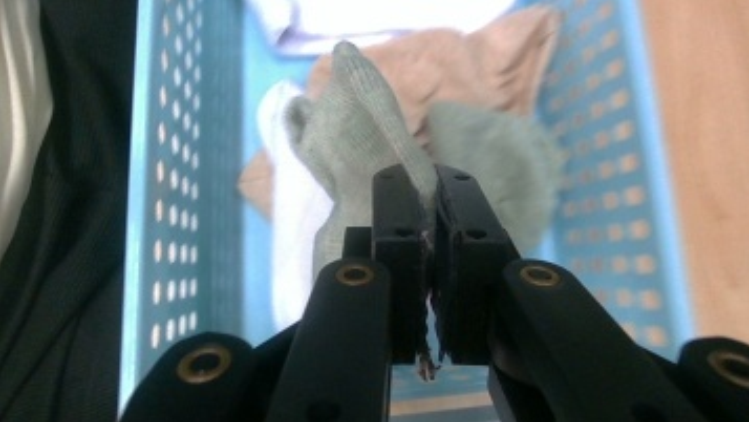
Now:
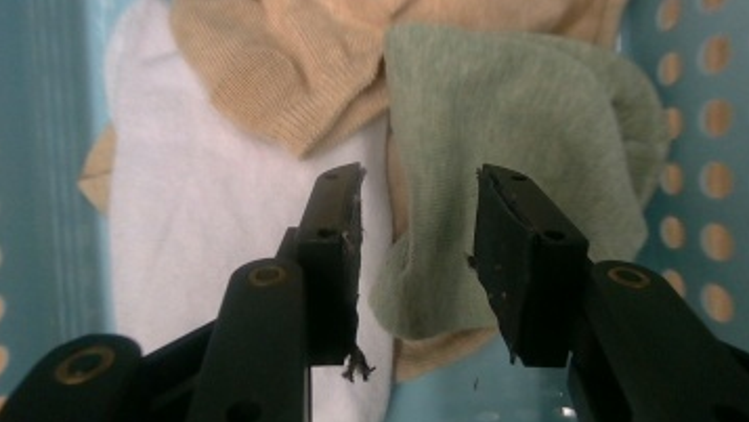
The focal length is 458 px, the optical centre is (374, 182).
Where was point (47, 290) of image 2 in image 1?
[209, 254]
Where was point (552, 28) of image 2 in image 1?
[502, 109]
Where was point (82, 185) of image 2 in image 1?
[239, 186]
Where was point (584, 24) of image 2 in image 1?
[517, 108]
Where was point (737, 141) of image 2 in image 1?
[591, 156]
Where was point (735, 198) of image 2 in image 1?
[593, 182]
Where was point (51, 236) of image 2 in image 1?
[214, 220]
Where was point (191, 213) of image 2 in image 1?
[322, 196]
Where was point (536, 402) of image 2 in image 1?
hidden
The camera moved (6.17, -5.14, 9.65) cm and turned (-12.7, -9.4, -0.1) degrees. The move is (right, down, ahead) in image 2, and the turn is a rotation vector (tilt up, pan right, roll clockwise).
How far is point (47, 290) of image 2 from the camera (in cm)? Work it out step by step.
Same point in image 1: (209, 254)
Lens distortion: small
With the camera's turn undone = (209, 254) rotated by (12.7, 9.4, 0.1) degrees = (291, 151)
Disparity in x = 291 - 47 = 244 px
Pixels from centre = 291 - 374 = -83 px
Depth = (focal length * move right - pixels from centre * move ahead) / disparity = (458 * 6.17 - (-83) * 9.65) / 244 = (2825.86 - (-800.95)) / 244 = 3626.81 / 244 = 14.9 cm
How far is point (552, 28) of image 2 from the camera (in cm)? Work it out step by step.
Same point in image 1: (502, 109)
Lens distortion: small
With the camera's turn undone = (502, 109) rotated by (12.7, 9.4, 0.1) degrees = (600, -9)
Disparity in x = 600 - 552 = 48 px
Pixels from centre = 600 - 374 = 226 px
Depth = (focal length * move right - pixels from centre * move ahead) / disparity = (458 * 6.17 - 226 * 9.65) / 48 = (2825.86 - 2180.9) / 48 = 644.96 / 48 = 13.4 cm
